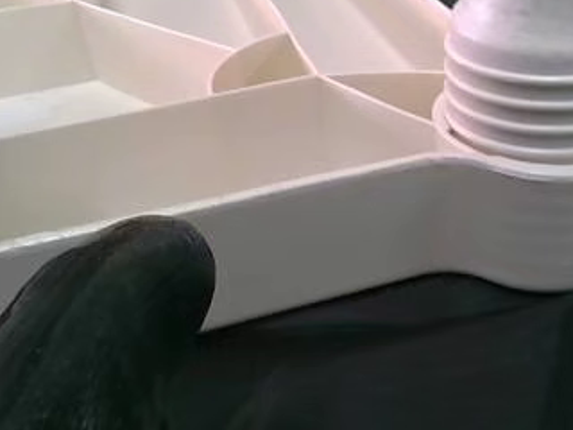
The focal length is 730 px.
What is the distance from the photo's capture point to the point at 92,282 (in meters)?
0.077

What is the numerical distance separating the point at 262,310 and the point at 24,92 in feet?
0.472

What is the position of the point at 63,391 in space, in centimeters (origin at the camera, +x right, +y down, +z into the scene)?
(-1.9, 1.5, 6.6)

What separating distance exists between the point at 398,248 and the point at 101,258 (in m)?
0.081

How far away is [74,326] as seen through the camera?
7.1 centimetres

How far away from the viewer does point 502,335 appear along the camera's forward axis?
138 millimetres

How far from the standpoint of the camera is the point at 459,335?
14.0cm

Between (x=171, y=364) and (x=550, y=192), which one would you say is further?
(x=550, y=192)

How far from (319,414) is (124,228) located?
0.056 m

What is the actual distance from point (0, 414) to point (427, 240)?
10.4cm

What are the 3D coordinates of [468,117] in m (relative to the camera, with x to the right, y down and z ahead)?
(0.036, -0.019, 0.140)

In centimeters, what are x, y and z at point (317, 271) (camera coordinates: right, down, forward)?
(0.7, 1.1, 14.9)

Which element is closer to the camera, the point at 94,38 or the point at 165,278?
the point at 165,278

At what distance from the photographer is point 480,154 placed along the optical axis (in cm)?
13.9

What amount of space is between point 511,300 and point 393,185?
3.5cm

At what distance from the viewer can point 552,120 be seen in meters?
0.130

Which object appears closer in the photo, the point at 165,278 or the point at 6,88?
the point at 165,278

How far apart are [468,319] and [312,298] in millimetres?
32

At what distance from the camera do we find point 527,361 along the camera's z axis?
5.21 inches

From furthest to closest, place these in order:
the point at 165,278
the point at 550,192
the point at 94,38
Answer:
the point at 94,38
the point at 550,192
the point at 165,278

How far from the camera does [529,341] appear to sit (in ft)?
0.446

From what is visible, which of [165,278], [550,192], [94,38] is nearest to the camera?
[165,278]

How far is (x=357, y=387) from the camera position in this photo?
0.134 m
